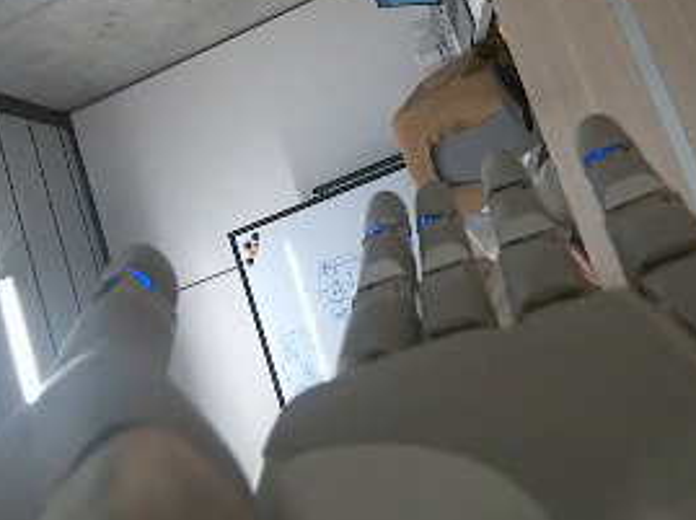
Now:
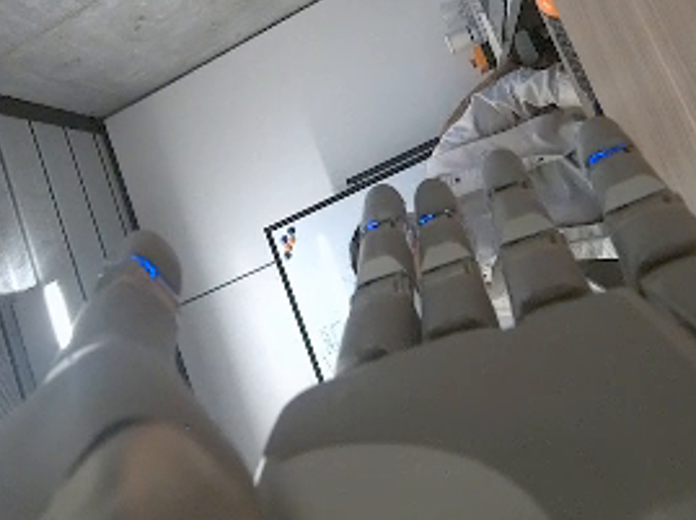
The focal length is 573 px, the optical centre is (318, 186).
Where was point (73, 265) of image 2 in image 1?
[30, 260]
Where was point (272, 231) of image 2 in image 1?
[236, 236]
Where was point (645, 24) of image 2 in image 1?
[579, 70]
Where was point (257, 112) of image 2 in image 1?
[227, 116]
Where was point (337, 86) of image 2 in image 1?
[308, 95]
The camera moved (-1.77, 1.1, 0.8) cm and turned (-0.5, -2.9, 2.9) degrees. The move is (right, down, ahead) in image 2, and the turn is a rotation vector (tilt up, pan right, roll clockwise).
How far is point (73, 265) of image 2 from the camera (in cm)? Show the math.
In image 1: (30, 260)
Lens distortion: small
Corrected for the turn = (30, 260) rotated by (0.5, 2.9, -2.9) degrees = (70, 267)
Disparity in x = 70 - 73 = -3 px, too small to triangulate
Depth by eye ≈ 206.7 cm
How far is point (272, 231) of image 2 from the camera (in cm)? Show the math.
In image 1: (236, 236)
Lens distortion: small
Corrected for the turn = (236, 236) rotated by (0.5, 2.9, -2.9) degrees = (268, 234)
Disparity in x = 268 - 272 = -4 px, too small to triangulate
Depth by eye ≈ 209.9 cm
